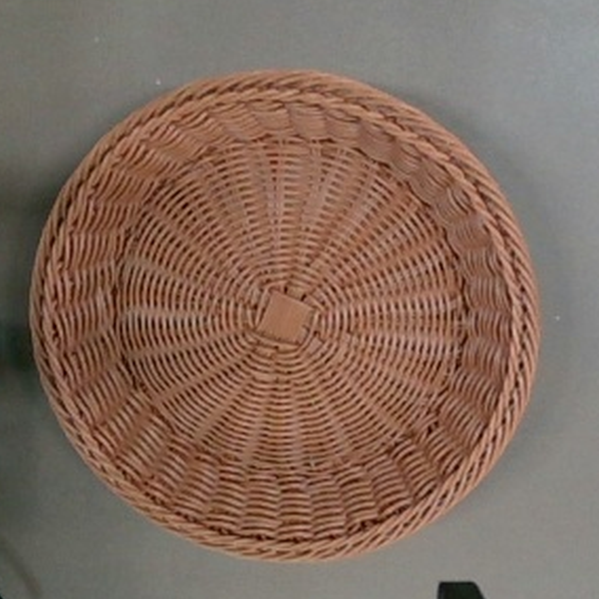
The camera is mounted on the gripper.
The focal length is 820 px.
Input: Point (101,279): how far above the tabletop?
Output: Its height is 2.3 centimeters.
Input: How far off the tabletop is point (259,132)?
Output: It's 2.1 centimeters up.
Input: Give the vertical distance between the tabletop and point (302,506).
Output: Its height is 3.2 centimeters.
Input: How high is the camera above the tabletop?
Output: It's 49.7 centimeters up.
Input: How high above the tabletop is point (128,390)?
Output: It's 1.9 centimeters up.
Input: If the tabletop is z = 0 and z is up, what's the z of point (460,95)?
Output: Its height is 0.0 centimeters.
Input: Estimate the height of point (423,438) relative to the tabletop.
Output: It's 2.5 centimeters up.
